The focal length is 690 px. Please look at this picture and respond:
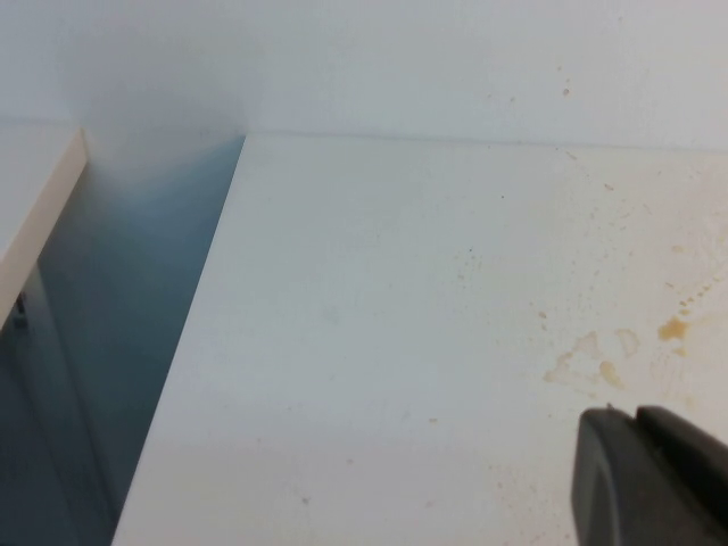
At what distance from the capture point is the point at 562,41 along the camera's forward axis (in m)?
0.55

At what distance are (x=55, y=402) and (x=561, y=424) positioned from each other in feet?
2.01

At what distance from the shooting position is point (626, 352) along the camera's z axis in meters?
0.40

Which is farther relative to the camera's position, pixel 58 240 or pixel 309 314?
pixel 58 240

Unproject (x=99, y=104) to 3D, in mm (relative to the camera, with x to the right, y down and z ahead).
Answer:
(-227, -150, 594)

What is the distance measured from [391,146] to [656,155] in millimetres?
228

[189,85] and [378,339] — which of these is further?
[189,85]

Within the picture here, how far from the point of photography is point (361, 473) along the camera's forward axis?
0.33 meters

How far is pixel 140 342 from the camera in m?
0.75

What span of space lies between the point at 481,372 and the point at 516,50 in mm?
294

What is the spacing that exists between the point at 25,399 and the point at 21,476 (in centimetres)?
11.5

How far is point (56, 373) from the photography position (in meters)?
0.75

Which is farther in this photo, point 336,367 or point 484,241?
point 484,241

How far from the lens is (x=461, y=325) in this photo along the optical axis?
0.42 metres

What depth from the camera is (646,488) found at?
86 millimetres

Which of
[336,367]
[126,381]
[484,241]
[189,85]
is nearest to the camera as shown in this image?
[336,367]

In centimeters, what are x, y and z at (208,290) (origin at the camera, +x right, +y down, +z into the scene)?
(-10.0, 0.7, 44.0)

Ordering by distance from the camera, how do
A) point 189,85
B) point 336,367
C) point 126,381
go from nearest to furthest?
1. point 336,367
2. point 189,85
3. point 126,381

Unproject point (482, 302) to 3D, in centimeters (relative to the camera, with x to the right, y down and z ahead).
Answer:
(7.3, 1.4, 43.7)

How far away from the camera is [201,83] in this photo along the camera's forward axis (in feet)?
1.91

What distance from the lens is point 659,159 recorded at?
592 millimetres

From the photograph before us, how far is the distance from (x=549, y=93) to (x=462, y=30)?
0.09m

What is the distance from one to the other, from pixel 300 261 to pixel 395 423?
15.1 cm
